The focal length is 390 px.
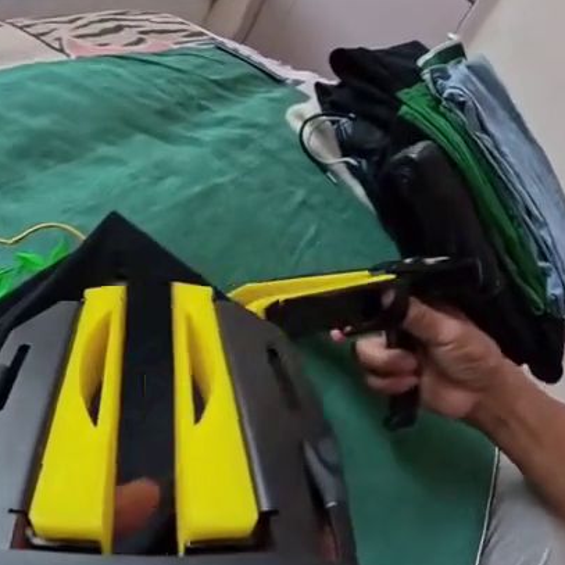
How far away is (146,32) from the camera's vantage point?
0.875 metres

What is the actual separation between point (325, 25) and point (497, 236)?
2.528m

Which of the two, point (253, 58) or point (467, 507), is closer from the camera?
point (467, 507)

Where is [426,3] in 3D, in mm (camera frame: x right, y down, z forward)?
(1138, -1856, 2305)

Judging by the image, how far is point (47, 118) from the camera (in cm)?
43.0

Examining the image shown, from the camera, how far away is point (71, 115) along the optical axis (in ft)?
1.511

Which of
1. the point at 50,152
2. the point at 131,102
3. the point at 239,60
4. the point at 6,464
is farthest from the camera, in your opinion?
the point at 239,60

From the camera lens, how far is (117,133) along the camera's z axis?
50.1 centimetres

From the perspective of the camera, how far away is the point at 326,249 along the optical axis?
0.597m

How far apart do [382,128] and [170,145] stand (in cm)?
38.0

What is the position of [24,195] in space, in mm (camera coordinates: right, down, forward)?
(-272, -100, 351)

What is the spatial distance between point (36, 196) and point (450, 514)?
61.1 centimetres

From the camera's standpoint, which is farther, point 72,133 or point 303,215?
point 303,215

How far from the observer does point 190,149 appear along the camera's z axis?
1.886ft

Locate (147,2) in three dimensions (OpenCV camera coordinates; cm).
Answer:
(-66.9, -170.0, 190.6)

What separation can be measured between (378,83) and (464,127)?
0.556 feet

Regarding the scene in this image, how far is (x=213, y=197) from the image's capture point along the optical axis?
0.515 m

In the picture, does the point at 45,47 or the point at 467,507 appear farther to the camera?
the point at 45,47

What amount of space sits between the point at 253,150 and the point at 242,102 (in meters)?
0.208

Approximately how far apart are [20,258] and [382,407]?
1.402 ft

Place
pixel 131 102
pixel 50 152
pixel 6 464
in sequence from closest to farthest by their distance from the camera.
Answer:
pixel 6 464 < pixel 50 152 < pixel 131 102

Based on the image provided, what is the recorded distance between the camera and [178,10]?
7.327 ft

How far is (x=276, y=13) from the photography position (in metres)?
2.499
